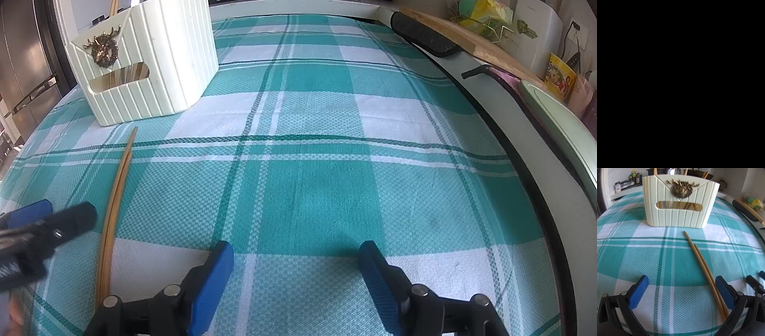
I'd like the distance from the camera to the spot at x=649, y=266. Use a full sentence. Looking through the camera, the spot at x=649, y=266 is about 12.2 centimeters away.
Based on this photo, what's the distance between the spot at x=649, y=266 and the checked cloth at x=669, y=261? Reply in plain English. Straight-line distance, the spot at x=649, y=266 to the checked cloth at x=669, y=261: 3.5 centimeters.
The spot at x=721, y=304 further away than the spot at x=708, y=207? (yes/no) No.
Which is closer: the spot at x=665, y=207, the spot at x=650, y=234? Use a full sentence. Of the spot at x=665, y=207 and the spot at x=650, y=234, the one in front from the camera's view is the spot at x=665, y=207.
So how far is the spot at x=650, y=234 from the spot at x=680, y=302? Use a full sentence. In the real scene, the spot at x=650, y=234 and the spot at x=680, y=302 are separated by 14.7 centimeters, point to point.
